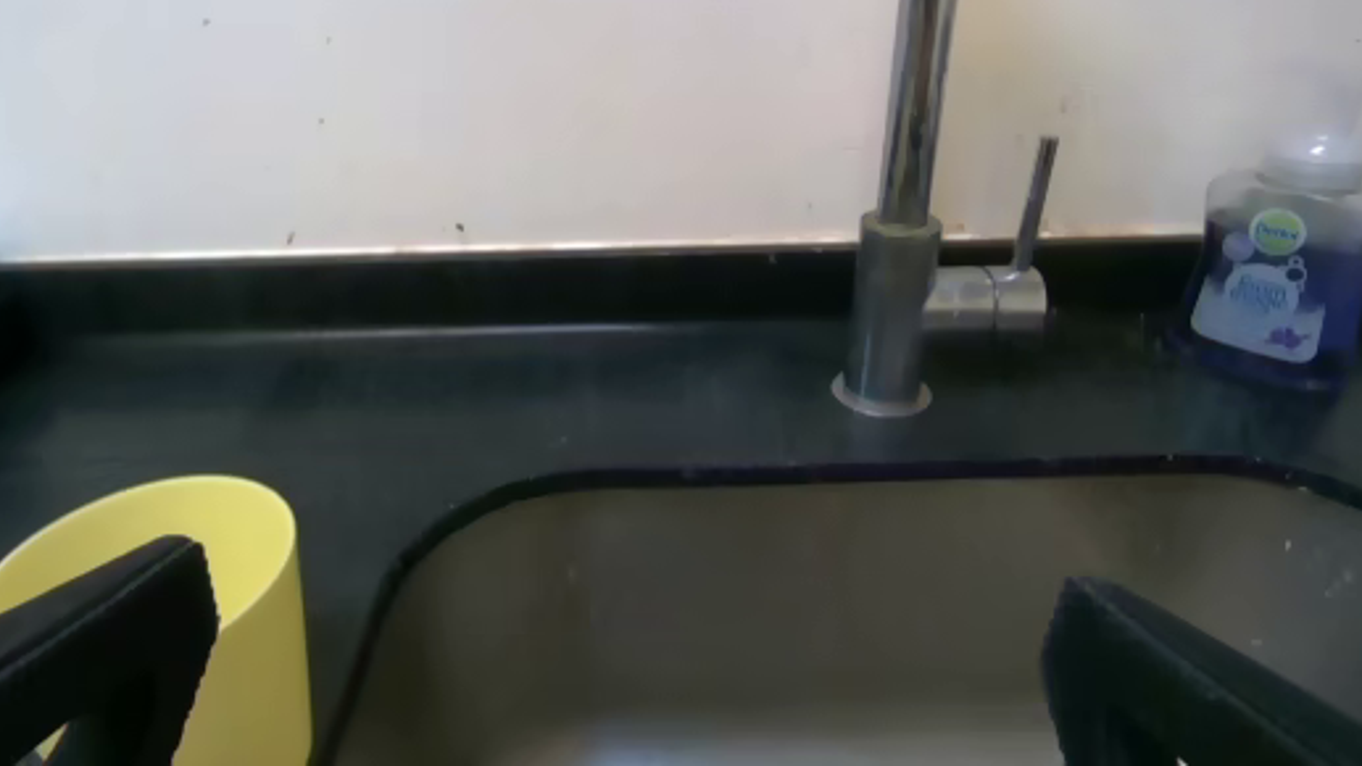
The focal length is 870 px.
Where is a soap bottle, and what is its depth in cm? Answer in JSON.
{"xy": [1302, 230], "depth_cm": 41.8}
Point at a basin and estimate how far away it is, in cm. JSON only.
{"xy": [794, 622], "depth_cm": 34.1}
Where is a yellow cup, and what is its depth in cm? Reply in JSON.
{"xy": [225, 511], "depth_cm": 25.7}
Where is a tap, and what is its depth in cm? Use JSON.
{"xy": [915, 296], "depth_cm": 39.0}
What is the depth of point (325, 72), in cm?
45.4
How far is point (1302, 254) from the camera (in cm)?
42.0
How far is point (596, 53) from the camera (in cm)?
45.4
